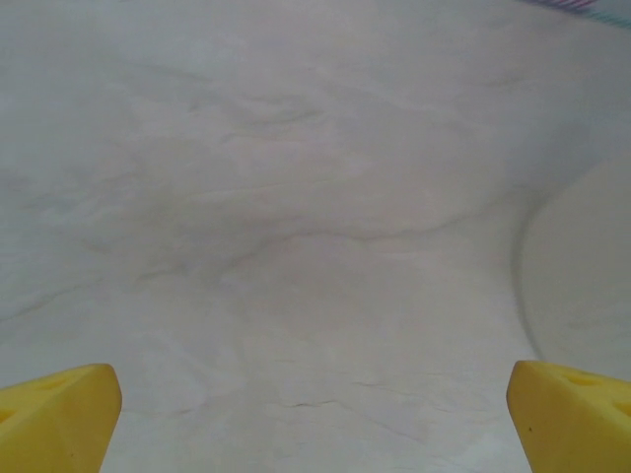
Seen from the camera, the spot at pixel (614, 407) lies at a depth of 2.7 in.
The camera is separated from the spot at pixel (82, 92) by 12.0 in.
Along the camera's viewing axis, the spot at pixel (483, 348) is 10.9 in out.
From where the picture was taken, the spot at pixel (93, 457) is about 3.3 in away.
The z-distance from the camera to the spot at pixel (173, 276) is 10.3 in.
